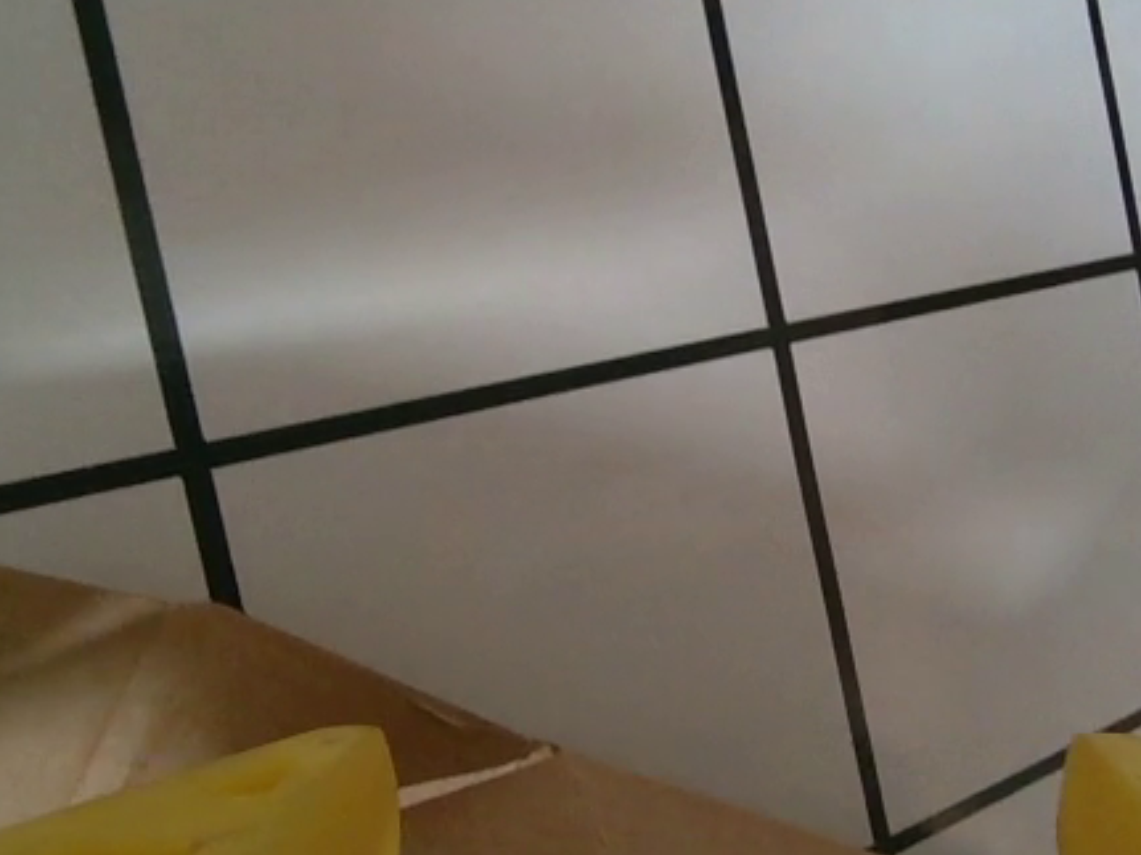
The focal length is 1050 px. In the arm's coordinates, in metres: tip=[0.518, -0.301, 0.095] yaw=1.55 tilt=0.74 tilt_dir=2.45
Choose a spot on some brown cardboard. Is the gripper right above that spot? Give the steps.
Brown cardboard: at (25, 692)
Spot straight below the gripper: (469, 662)
Offset right in the image ~ -0.060 m
Offset up in the image ~ 0.000 m
Image right, in the arm's axes = (cos(yaw), sin(yaw)) = (cos(1.55), sin(1.55)) = (0.021, 1.000)
Image up, in the arm's axes = (-sin(yaw), cos(yaw)) = (-1.000, 0.021)
Move = offset right * image right + offset up * image up = -0.060 * (0.021, 1.000) + 0.000 * (-1.000, 0.021) = (-0.001, -0.060) m
New position = tip + move = (0.518, -0.301) + (-0.001, -0.060) = (0.517, -0.361) m
Distance to move = sqrt((-0.001)**2 + (-0.060)**2) = 0.060 m
Lined up (within 0.02 m)? 0.060 >= 0.02, so no
